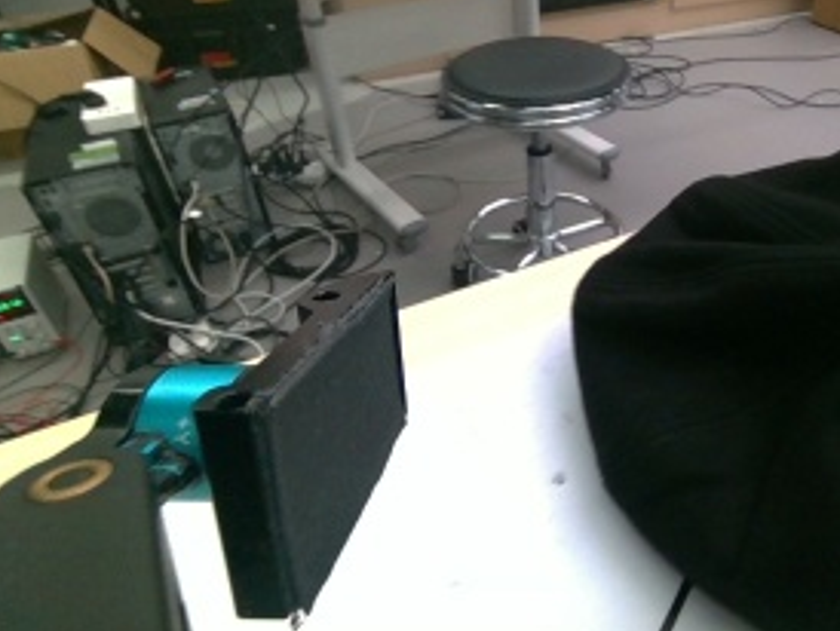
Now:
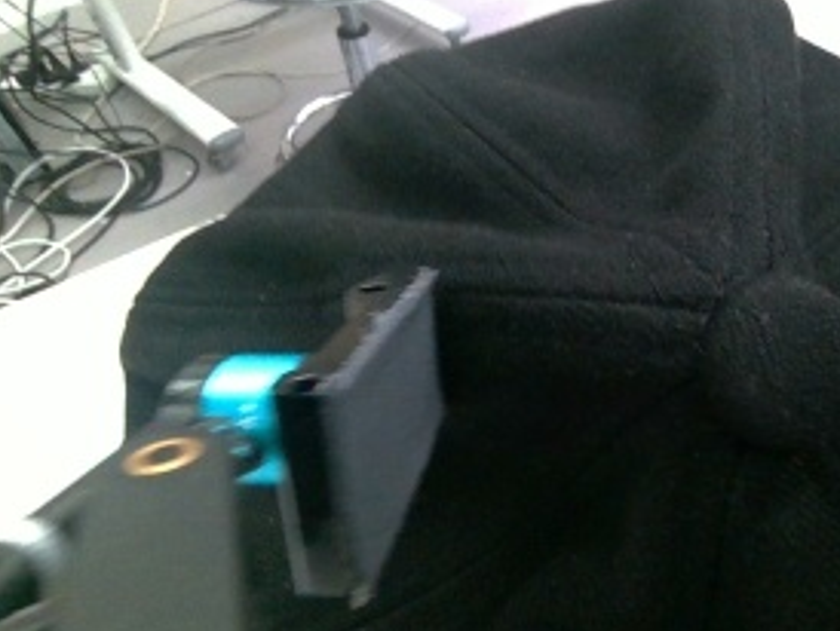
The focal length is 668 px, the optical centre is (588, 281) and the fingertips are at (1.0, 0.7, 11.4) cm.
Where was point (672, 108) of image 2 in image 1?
out of view
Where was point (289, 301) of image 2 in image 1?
[676, 280]
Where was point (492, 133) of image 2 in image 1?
[779, 213]
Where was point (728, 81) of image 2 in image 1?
out of view
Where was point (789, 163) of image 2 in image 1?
out of view
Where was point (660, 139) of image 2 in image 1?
out of view
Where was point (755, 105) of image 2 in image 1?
out of view
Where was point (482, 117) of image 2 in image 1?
[774, 207]
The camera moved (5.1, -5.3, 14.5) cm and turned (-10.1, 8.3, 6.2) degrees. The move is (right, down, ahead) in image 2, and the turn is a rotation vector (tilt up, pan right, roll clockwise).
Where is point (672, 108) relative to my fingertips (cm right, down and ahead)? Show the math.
Same point in image 1: out of view, so can't triangulate
Depth ≈ 13.8 cm
Right of the camera = (x - centre x) * depth / focal length = (672 - 588) * 13.8 / 668 = 1.7 cm
Down from the camera = (y - centre y) * depth / focal length = (108 - 281) * 13.8 / 668 = -3.6 cm
Offset = (right, down, depth) - fingertips = (1.7, -3.6, 13.8) - (1.0, 0.7, 11.4) = (0.7, -4.3, 2.4) cm
Between the fingers? no
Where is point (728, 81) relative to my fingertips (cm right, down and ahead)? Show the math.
Same point in image 1: out of view, so can't triangulate
Depth ≈ 13.5 cm
Right of the camera = (x - centre x) * depth / focal length = (728 - 588) * 13.5 / 668 = 2.8 cm
Down from the camera = (y - centre y) * depth / focal length = (81 - 281) * 13.5 / 668 = -4.0 cm
Offset = (right, down, depth) - fingertips = (2.8, -4.0, 13.5) - (1.0, 0.7, 11.4) = (1.8, -4.7, 2.1) cm
Between the fingers? no
